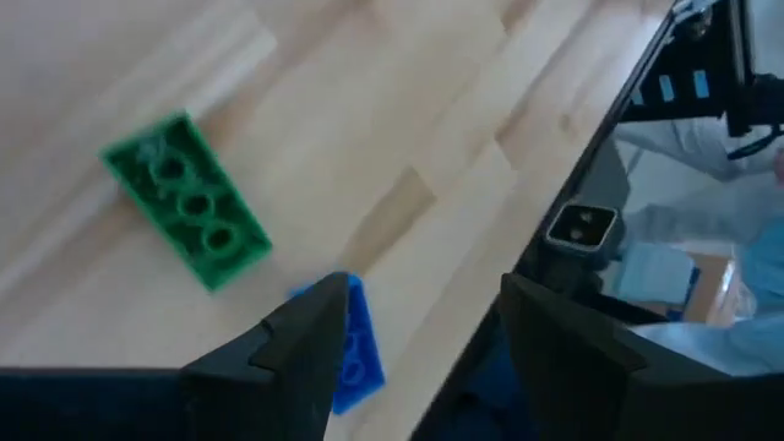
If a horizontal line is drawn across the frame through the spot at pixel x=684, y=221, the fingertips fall below it.
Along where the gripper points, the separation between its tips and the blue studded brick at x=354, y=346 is 7.6 centimetres.
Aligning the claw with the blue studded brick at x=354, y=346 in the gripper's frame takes 3.1 centimetres to the left and 7.5 centimetres down.
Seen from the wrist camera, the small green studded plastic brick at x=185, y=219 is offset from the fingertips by 9.0 centimetres to the left.
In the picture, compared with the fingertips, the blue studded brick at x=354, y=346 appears lower.
